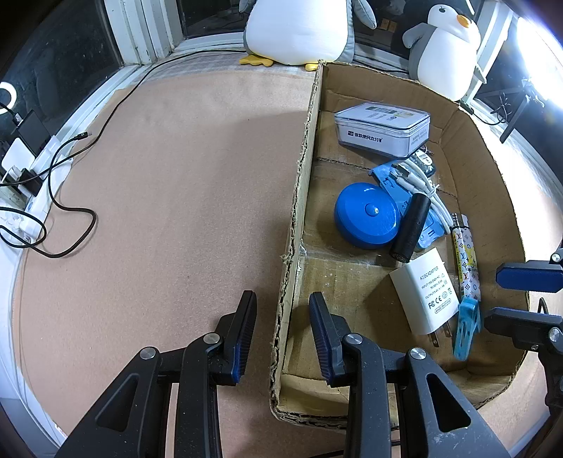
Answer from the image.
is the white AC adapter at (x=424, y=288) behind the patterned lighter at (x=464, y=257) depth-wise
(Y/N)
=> N
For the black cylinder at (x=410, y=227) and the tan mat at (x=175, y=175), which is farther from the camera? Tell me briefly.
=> The tan mat is further.
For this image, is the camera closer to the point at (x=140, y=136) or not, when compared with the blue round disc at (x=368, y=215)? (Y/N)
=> N
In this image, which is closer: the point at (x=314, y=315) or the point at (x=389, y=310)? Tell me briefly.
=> The point at (x=314, y=315) is nearer the lens.
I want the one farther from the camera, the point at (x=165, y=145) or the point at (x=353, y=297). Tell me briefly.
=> The point at (x=165, y=145) sits farther back.
